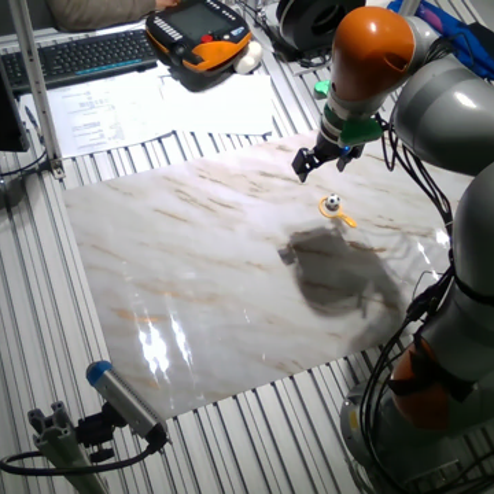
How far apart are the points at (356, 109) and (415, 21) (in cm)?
16.6
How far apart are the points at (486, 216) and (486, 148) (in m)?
0.15
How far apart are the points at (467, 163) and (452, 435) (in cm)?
43.3
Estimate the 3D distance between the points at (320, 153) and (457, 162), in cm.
41.4
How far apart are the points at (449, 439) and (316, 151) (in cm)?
58.4
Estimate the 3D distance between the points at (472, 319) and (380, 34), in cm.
44.2
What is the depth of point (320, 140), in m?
1.22
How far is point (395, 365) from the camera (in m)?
0.99
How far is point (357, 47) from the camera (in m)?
0.96
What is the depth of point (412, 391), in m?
0.96
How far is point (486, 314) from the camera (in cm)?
83.5
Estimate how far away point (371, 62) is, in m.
0.96
